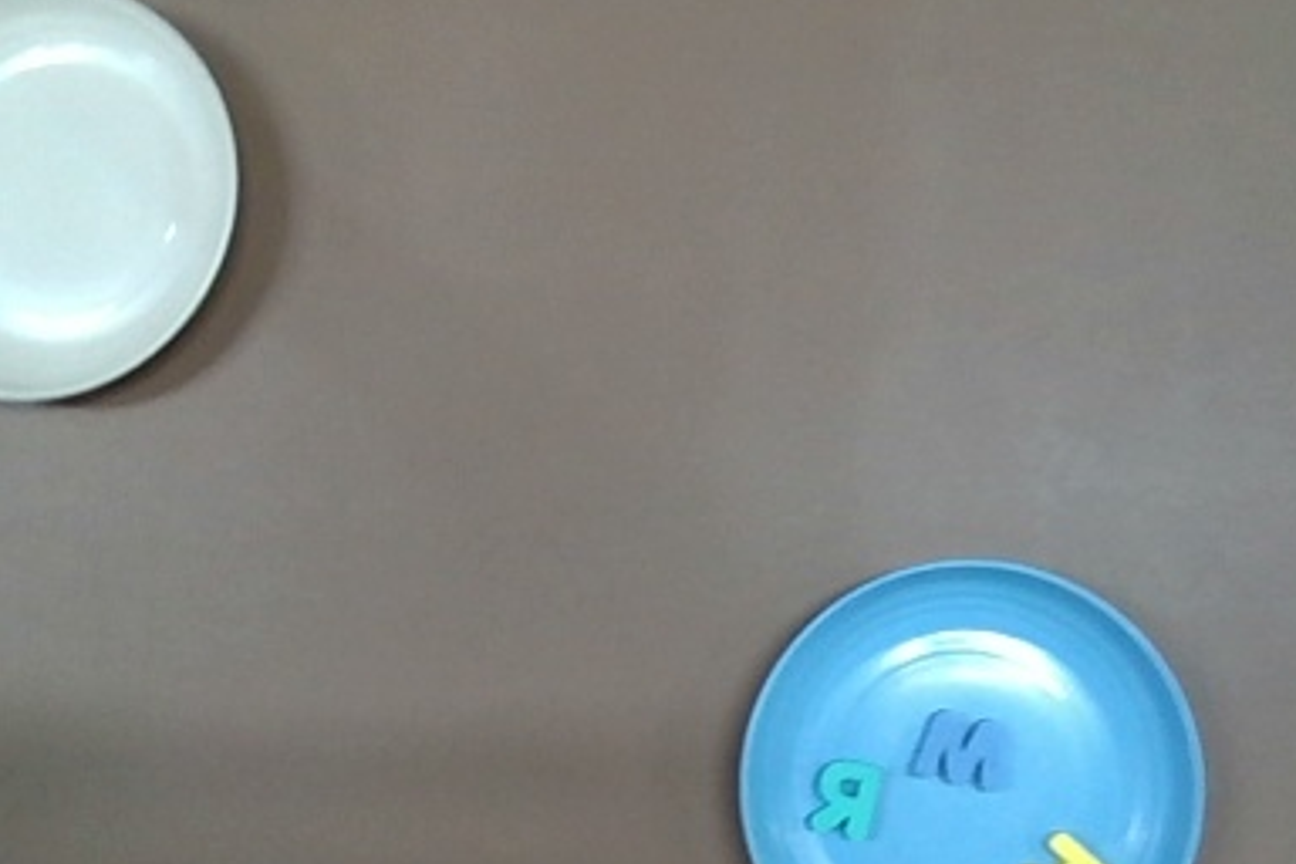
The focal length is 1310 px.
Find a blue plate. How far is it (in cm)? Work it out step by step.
Pixel: (970, 757)
Opposite edges: (744, 789), (1203, 789)
Span in the image = 1203 - 744 = 459 px
Physical span ≈ 19.7 cm
Depth = focal length × physical span / span in the image = 1310 × 19.7 / 459 = 56.2 cm
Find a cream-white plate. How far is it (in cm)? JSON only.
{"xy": [38, 150], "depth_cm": 62.8}
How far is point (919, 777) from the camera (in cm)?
58.0
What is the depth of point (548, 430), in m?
0.61
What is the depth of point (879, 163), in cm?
59.8
